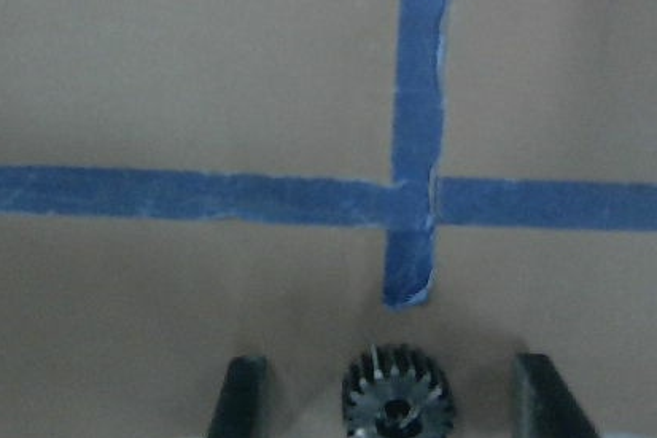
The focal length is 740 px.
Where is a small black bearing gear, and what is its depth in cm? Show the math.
Location: (398, 402)
Edges: (342, 405), (452, 405)
Size in pixels = 452 − 342 = 110 px
Real size ≈ 2.4 cm
Distance = focal length × real size / size in pixels = 740 × 2.4 / 110 = 16.1 cm
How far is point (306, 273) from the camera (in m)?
0.158
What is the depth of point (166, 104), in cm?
14.8
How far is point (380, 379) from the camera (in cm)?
16.0
